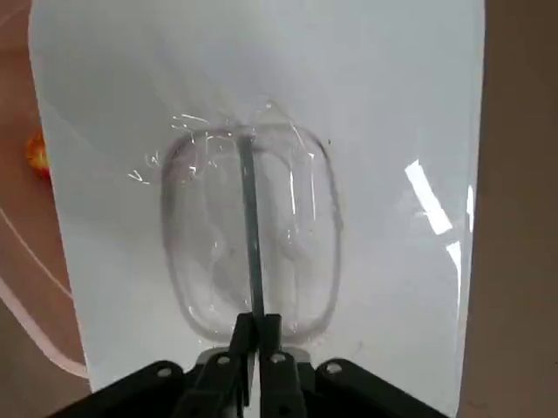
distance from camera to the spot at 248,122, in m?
0.163 metres
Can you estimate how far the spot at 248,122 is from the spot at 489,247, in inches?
8.1 inches
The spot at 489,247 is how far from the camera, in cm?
25.0 centimetres
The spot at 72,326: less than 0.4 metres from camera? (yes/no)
yes
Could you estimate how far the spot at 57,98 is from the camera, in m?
0.157 metres
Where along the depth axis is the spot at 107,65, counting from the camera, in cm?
15.5 centimetres
